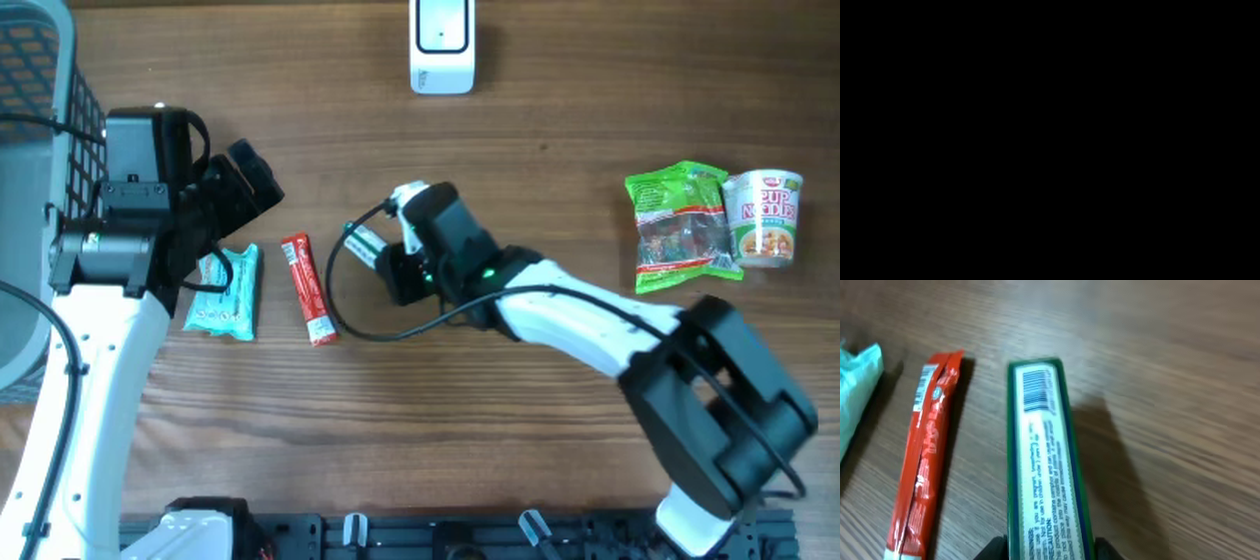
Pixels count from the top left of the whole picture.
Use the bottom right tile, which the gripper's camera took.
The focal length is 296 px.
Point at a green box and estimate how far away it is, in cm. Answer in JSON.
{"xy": [1039, 480], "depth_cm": 8.9}
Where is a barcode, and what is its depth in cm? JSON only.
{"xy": [1035, 389], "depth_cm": 10.7}
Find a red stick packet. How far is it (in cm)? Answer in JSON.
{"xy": [921, 472], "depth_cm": 17.1}
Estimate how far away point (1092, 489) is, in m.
0.140
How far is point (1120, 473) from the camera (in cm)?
13.6
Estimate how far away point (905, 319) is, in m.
0.215
